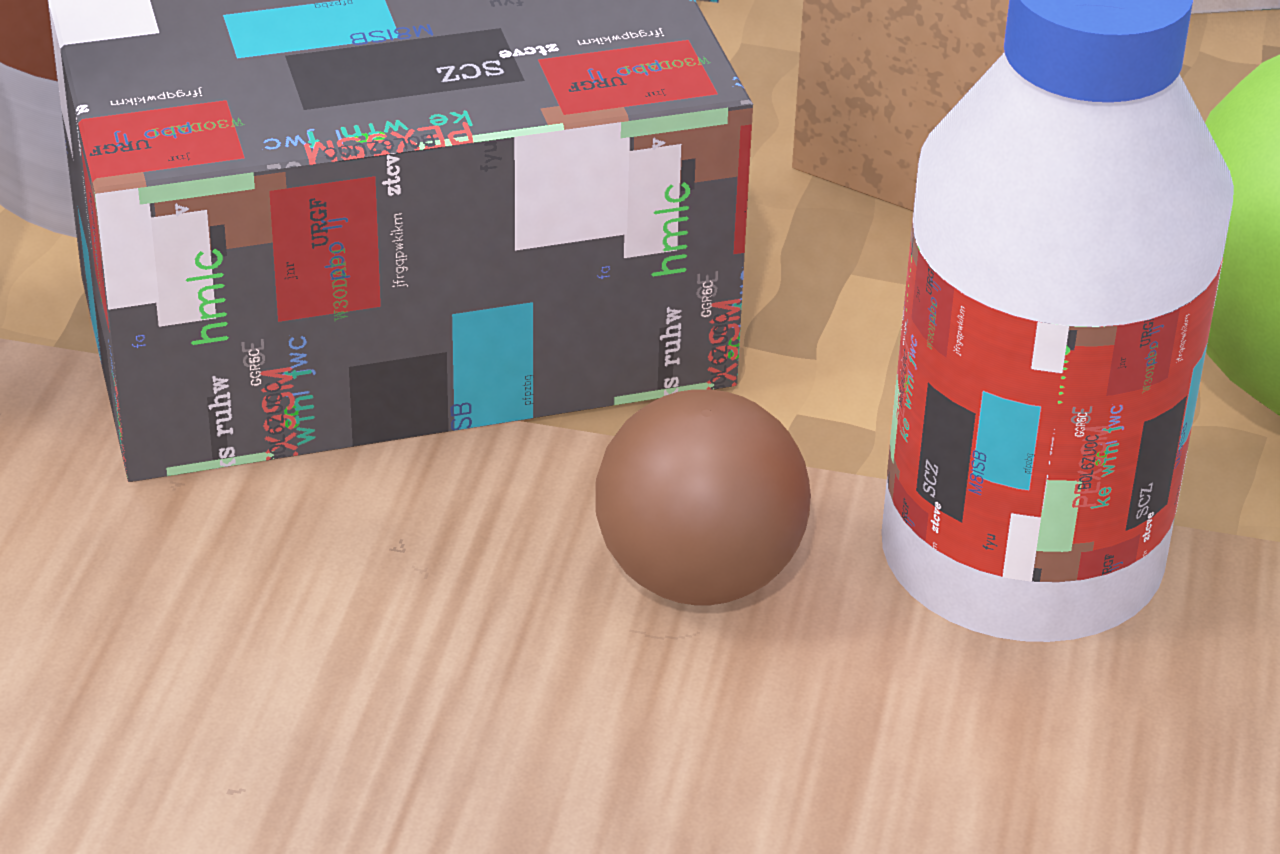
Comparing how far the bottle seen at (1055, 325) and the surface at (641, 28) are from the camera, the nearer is the bottle seen at (1055, 325).
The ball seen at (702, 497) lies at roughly 526 mm from the camera.
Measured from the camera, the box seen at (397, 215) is 553 mm away.
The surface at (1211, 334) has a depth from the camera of 579 mm.
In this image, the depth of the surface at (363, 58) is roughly 567 mm.
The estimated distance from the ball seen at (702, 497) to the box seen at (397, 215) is 81 mm.
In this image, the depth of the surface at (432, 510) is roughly 572 mm.
